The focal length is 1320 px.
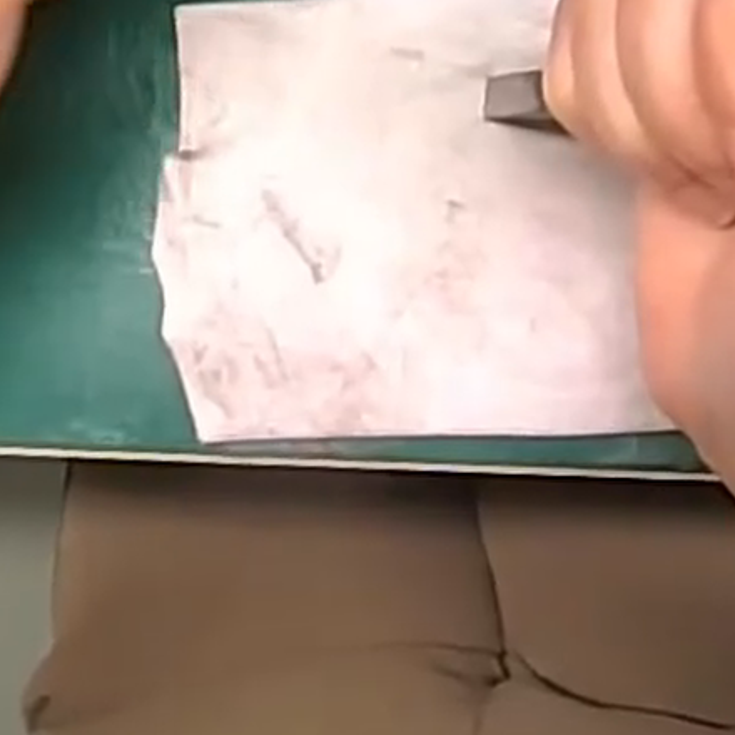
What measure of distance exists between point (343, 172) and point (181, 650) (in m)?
0.246

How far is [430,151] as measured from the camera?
0.819 ft

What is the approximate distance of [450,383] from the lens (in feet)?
0.820

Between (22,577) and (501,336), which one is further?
(22,577)

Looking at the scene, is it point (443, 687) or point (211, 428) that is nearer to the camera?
point (211, 428)

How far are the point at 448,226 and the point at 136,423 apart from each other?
71 mm

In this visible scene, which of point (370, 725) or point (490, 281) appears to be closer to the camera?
point (490, 281)

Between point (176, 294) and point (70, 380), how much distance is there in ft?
0.094

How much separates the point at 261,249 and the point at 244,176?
0.015m

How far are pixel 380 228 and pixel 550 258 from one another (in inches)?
1.30

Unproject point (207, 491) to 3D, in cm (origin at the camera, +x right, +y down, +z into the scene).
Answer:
(-5.3, 4.1, 46.1)

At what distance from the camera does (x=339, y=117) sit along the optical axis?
251 millimetres

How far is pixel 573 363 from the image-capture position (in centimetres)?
24.8

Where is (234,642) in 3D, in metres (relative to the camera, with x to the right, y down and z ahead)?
(-0.042, 0.089, 0.449)

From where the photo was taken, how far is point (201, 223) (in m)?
0.253

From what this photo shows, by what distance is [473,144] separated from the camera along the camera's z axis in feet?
0.816

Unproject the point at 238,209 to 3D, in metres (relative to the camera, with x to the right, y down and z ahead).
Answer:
(-0.024, -0.030, 0.253)

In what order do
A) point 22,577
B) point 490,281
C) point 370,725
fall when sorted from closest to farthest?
point 490,281
point 370,725
point 22,577

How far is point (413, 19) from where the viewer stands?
0.811ft

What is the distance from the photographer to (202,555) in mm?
457

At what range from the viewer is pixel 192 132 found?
254 mm

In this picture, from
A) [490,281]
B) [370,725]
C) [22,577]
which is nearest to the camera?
[490,281]
